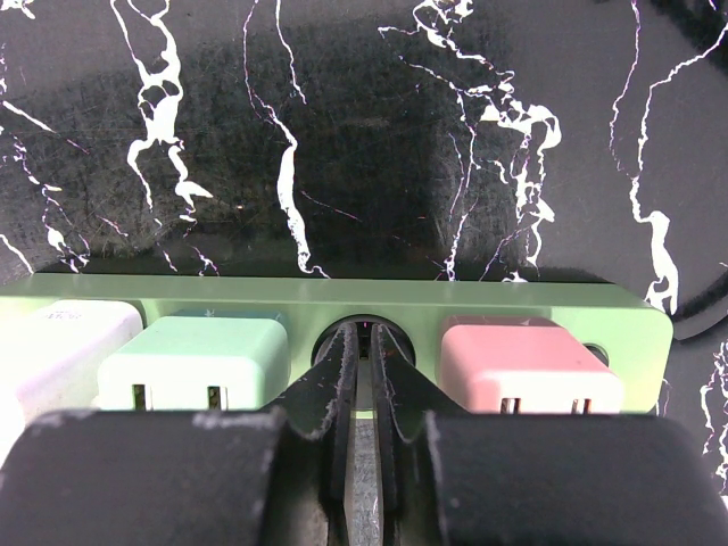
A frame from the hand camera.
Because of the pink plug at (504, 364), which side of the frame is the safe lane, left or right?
left

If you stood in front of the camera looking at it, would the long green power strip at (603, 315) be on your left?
yes

